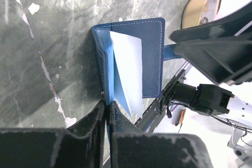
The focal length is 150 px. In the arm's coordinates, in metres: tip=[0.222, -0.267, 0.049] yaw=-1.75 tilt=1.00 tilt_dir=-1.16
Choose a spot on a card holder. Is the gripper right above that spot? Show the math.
Card holder: pixel (148, 59)
Where the gripper would land: (78, 90)
Gap right in the picture ~ 0.058 m
Gap up in the picture ~ 0.034 m
Picture right, in the arm's axes = (cos(yaw), sin(yaw)) = (cos(-1.75), sin(-1.75)) = (-0.178, -0.984)
Picture up, in the arm's axes = (-sin(yaw), cos(yaw)) = (0.984, -0.178)
Move = gap right * picture right + gap up * picture up = 0.058 * (-0.178, -0.984) + 0.034 * (0.984, -0.178) = (0.023, -0.063) m
New position = tip + move = (0.222, -0.267) + (0.023, -0.063) = (0.245, -0.330) m
Distance to move = sqrt(0.023**2 + (-0.063)**2) = 0.067 m
Lined up (within 0.02 m)? 0.067 >= 0.02, so no
